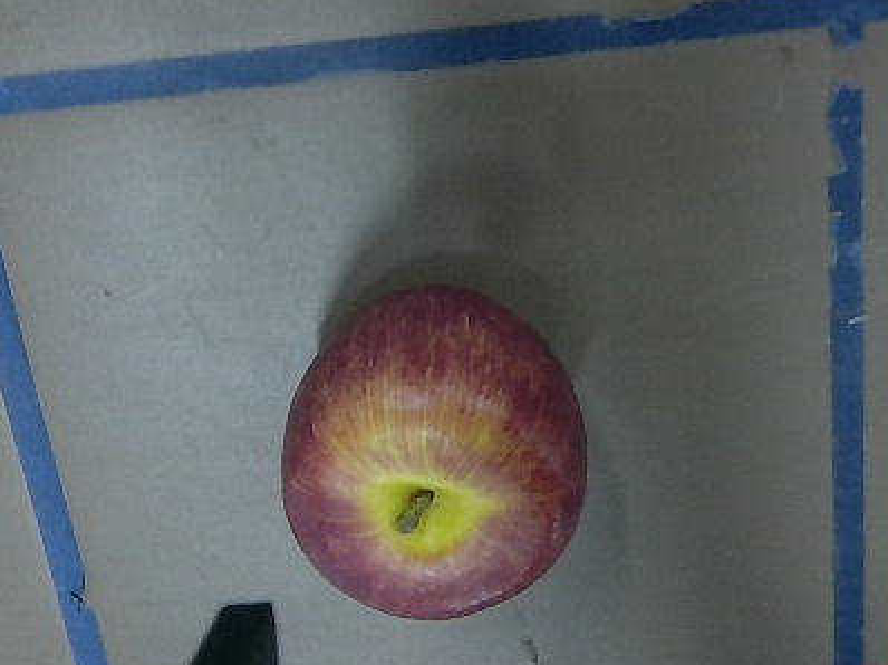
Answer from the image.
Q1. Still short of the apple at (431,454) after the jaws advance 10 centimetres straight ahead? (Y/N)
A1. N

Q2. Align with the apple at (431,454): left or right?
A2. left

